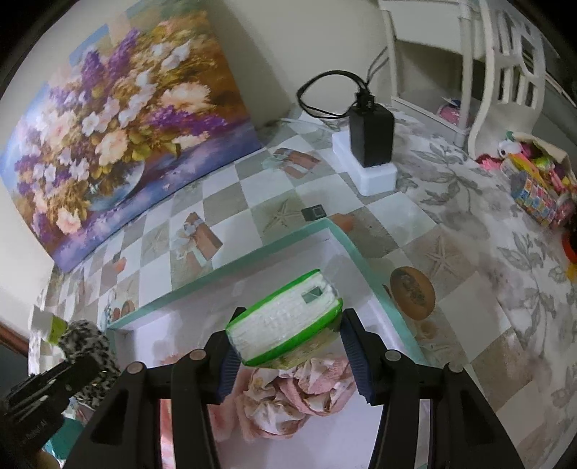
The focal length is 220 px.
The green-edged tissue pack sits 9cm from the camera.
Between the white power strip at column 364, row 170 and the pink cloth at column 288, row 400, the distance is 24cm.
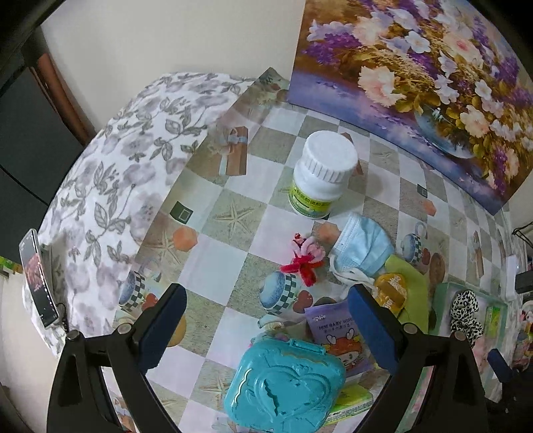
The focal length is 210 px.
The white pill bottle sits 17cm from the camera.
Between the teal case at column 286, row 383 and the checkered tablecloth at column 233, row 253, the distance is 16cm.
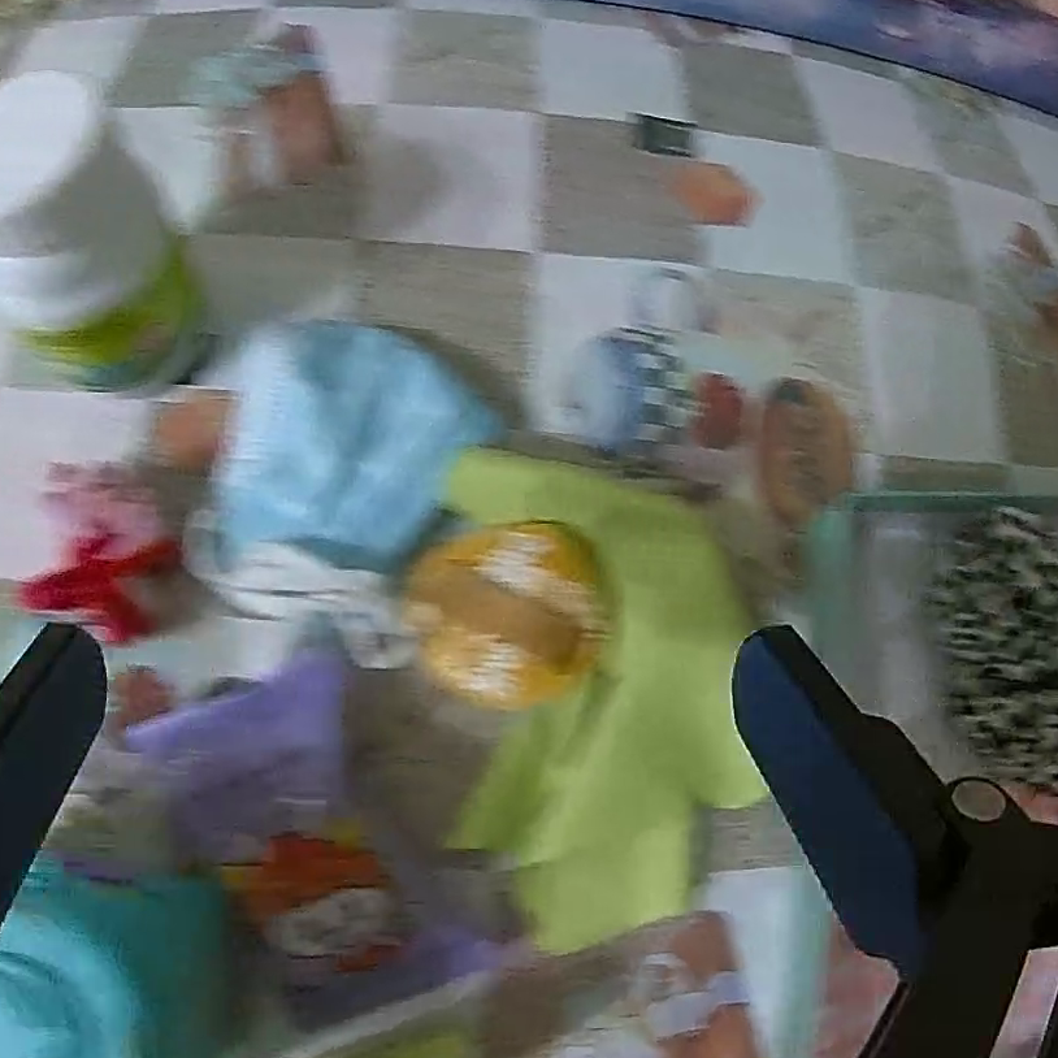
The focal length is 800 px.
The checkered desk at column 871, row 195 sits 29cm from the camera.
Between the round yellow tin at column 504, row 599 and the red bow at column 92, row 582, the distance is 12cm.
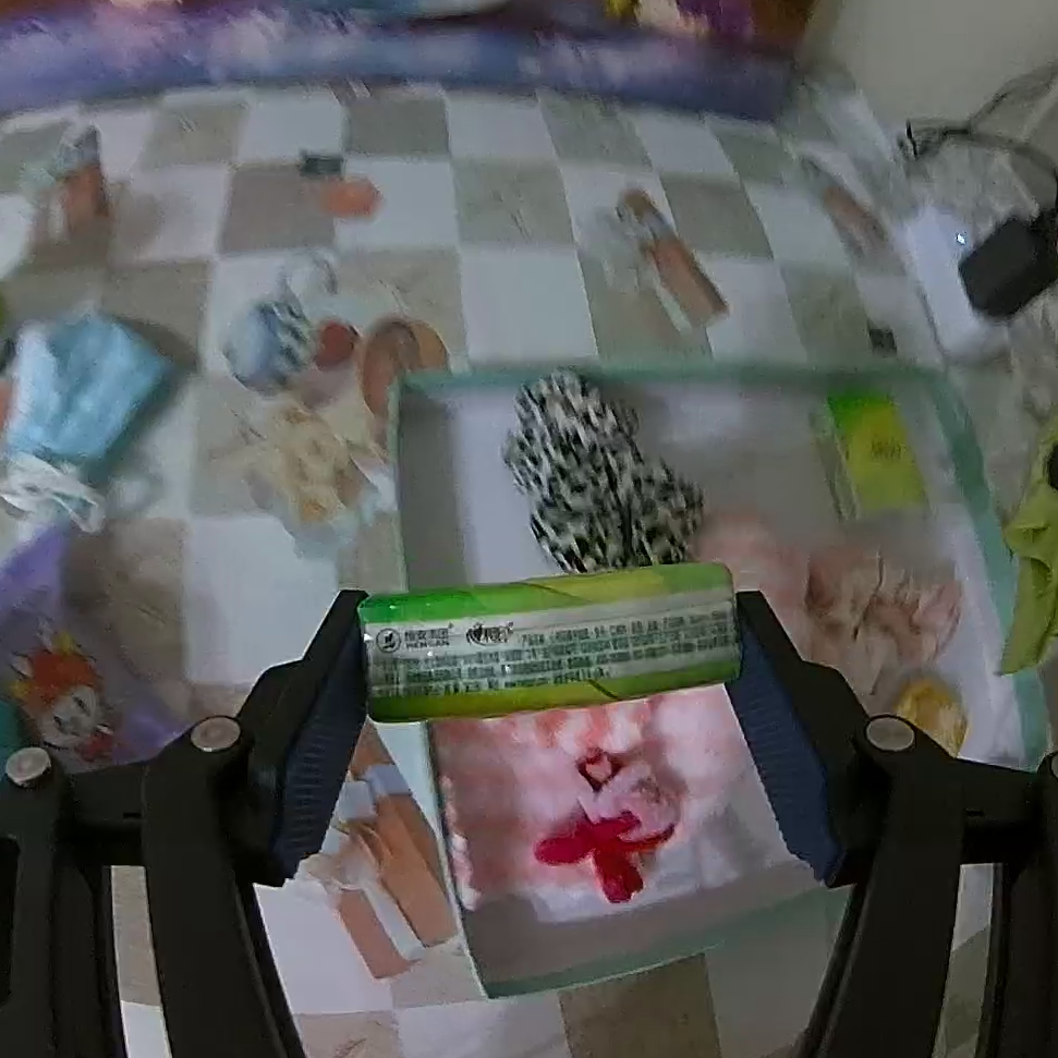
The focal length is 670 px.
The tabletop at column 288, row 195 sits 32cm from the camera.
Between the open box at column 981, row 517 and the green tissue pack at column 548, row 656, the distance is 31cm.
